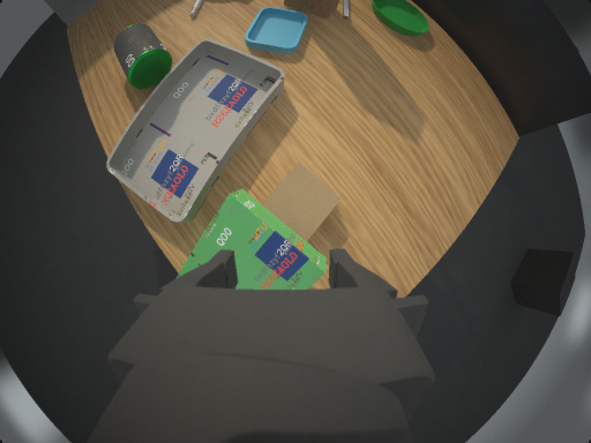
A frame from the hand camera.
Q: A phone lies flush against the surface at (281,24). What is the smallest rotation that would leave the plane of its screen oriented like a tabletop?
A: 0 degrees.
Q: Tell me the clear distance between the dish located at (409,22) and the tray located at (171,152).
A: 0.275 m.
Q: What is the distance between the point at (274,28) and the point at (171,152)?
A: 0.271 m.
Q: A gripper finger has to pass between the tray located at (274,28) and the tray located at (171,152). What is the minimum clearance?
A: 0.036 m.
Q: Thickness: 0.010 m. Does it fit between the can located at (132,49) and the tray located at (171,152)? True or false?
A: True.
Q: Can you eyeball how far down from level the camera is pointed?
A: 84 degrees.
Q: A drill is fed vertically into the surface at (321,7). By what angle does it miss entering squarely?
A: 90 degrees.
